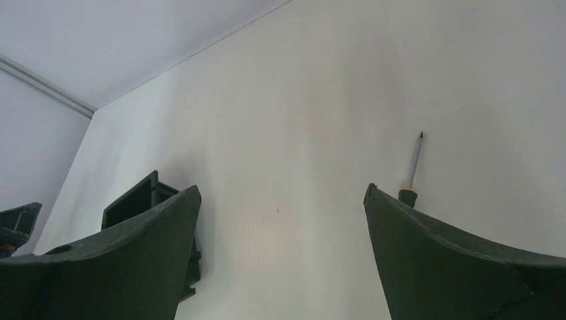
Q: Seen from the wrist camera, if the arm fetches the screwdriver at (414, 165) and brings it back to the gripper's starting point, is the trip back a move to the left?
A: Yes
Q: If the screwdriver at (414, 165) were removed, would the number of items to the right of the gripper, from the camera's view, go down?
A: Yes
